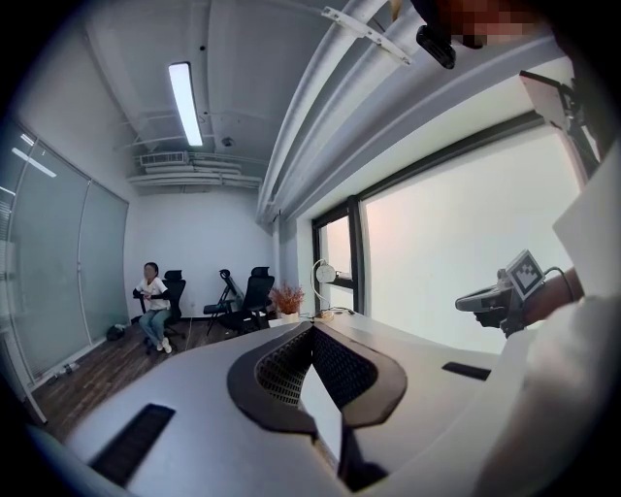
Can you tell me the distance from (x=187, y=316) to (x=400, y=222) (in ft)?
12.073

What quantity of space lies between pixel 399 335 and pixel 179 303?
342.7 cm

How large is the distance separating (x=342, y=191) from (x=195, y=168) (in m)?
2.618

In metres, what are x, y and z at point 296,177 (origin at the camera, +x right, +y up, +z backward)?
(-0.139, 0.722, -1.354)

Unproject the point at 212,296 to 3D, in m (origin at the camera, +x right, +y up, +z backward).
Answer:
(-1.896, -0.900, -2.485)

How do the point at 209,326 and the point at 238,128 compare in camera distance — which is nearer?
the point at 238,128

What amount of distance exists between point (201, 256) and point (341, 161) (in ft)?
9.300

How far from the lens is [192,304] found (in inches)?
90.96

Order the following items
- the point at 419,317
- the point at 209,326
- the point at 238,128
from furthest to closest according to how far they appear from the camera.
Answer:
the point at 209,326 > the point at 238,128 > the point at 419,317

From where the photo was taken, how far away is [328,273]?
93.7cm

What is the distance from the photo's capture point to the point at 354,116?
2.387 feet

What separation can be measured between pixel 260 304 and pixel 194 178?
2.564 metres

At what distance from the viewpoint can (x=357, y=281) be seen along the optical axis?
4.436 ft

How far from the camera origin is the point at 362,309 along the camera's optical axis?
1.353 m

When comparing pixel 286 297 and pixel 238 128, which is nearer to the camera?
pixel 286 297

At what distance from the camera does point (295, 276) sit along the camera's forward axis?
7.320 ft

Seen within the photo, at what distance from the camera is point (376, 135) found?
0.774 metres

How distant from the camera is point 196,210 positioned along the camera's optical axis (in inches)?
96.17

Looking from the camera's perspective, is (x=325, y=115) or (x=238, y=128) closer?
(x=325, y=115)

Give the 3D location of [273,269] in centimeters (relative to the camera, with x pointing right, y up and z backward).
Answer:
(-78.8, -40.2, -302.6)

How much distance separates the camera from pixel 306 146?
38.15 inches

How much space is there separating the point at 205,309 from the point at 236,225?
166.6 cm

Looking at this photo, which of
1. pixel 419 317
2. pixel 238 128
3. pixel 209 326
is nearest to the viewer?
pixel 419 317
